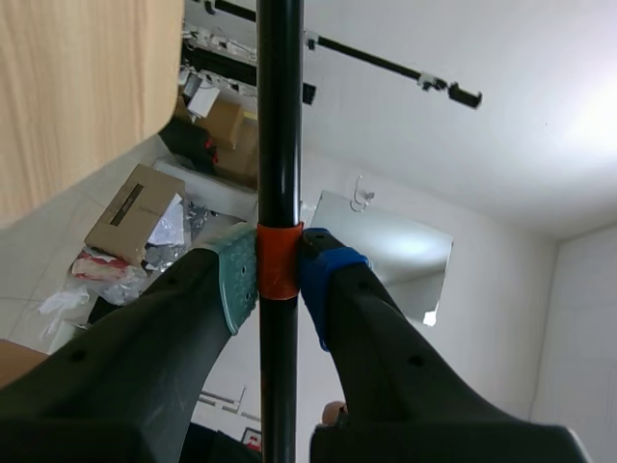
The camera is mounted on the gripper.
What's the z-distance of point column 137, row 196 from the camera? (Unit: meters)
1.86 meters
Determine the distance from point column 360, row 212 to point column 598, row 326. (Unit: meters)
1.44 meters
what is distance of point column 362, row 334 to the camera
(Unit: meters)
0.07 meters
